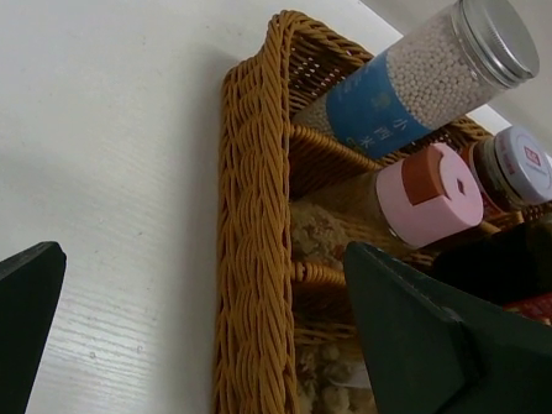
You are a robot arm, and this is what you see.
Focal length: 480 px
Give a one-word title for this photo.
Basket
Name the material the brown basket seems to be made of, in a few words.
Woven wicker or rattan
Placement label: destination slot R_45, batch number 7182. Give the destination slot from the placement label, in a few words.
R_45
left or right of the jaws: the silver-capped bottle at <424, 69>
right
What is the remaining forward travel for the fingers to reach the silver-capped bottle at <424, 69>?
5.6in
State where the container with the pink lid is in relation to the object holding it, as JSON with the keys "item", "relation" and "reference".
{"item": "container with the pink lid", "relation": "in", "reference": "woven basket"}
